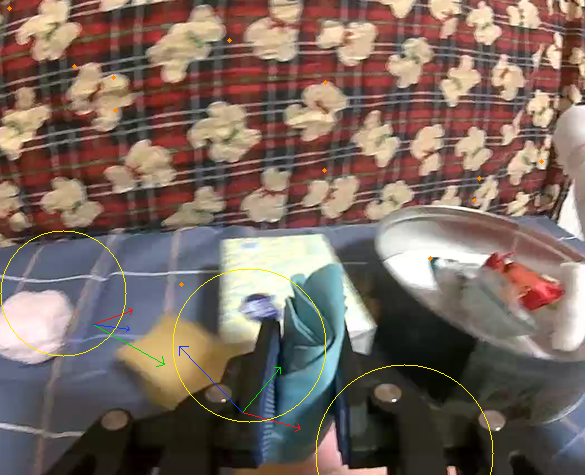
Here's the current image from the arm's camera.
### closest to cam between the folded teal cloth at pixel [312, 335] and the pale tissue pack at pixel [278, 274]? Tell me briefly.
Going with the folded teal cloth.

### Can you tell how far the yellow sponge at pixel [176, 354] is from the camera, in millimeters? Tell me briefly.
Maybe 163 millimeters.

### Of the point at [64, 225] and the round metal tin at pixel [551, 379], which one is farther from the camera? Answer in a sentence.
It would be the point at [64, 225].

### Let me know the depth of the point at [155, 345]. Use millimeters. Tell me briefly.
167 millimeters or so.

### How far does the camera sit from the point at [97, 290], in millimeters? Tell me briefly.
Close to 287 millimeters.

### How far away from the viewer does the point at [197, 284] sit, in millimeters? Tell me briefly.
About 315 millimeters.

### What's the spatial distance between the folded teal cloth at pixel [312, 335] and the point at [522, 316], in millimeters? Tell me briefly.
Approximately 172 millimeters.

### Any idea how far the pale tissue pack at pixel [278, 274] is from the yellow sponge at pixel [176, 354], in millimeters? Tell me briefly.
Around 101 millimeters.

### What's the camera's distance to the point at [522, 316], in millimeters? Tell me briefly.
About 184 millimeters from the camera.

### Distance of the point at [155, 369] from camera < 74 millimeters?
no

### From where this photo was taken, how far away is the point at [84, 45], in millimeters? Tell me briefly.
258 millimeters from the camera.

